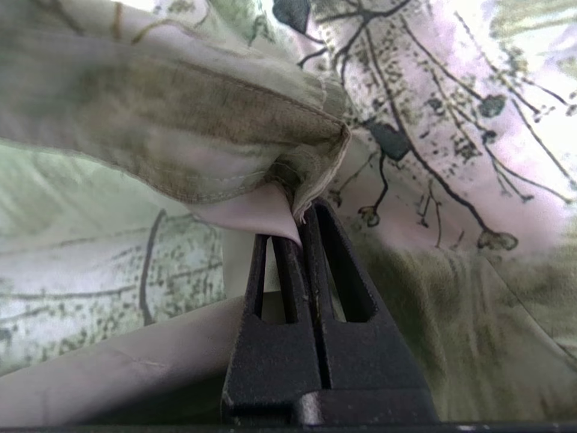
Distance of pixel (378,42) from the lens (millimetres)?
Roughly 154mm.
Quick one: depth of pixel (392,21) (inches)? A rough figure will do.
Its depth is about 6in.
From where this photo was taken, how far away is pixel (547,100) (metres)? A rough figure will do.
Close to 0.13m.
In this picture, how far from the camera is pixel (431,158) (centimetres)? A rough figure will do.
I'd estimate 15cm.
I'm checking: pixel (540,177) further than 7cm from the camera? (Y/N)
Y
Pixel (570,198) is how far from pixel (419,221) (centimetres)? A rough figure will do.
The distance is about 5cm.
